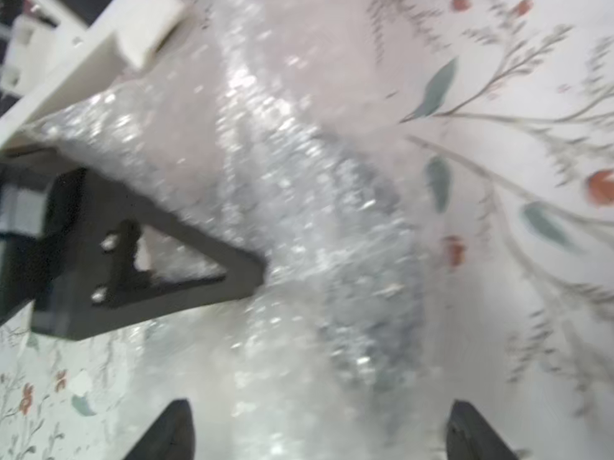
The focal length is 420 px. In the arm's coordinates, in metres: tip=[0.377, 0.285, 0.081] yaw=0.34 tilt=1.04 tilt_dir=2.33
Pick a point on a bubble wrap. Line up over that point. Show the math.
Bubble wrap: pixel (252, 133)
Spot straight below the gripper: (430, 420)
Gap right in the picture ≈ -0.041 m
Gap up in the picture ≈ 0.093 m
Picture right, in the arm's axes = (cos(yaw), sin(yaw)) = (cos(0.34), sin(0.34)) = (0.943, 0.333)
Picture up, in the arm's axes = (-sin(yaw), cos(yaw)) = (-0.333, 0.943)
Move = gap right · picture right + gap up · picture up = -0.041 · (0.943, 0.333) + 0.093 · (-0.333, 0.943) = (-0.070, 0.074) m
Target = tip + move = (0.377, 0.285) + (-0.070, 0.074) = (0.307, 0.359) m
Distance to move = √((-0.070)² + 0.074²) = 0.102 m
Lined up already (within 0.02 m)? 0.102 ≥ 0.02, so no
